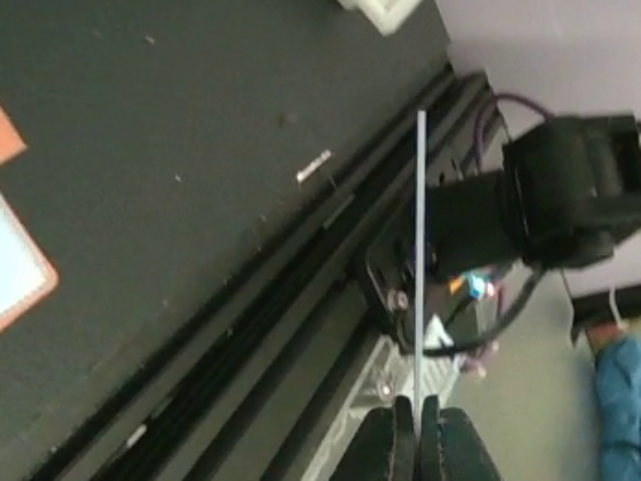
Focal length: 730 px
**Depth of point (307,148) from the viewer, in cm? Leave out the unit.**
39.8

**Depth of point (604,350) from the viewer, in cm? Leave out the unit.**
81.7

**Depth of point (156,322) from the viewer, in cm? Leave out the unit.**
28.1

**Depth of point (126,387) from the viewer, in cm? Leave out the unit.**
27.1

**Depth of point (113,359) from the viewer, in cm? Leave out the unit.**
26.1

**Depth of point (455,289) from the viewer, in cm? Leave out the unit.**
51.8

